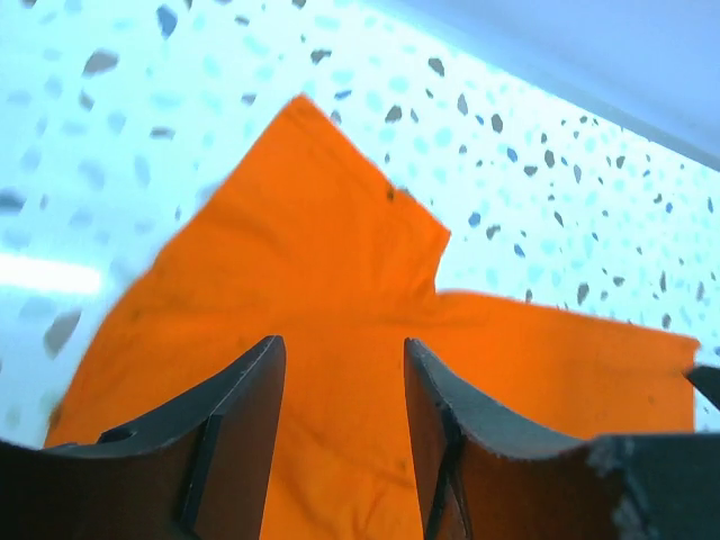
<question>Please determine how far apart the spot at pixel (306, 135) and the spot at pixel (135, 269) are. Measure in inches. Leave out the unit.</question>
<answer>5.9</answer>
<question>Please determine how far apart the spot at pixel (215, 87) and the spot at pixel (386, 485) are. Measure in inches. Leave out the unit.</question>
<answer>12.3</answer>
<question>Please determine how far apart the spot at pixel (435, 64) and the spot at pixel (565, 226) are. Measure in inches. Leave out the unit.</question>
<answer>7.9</answer>
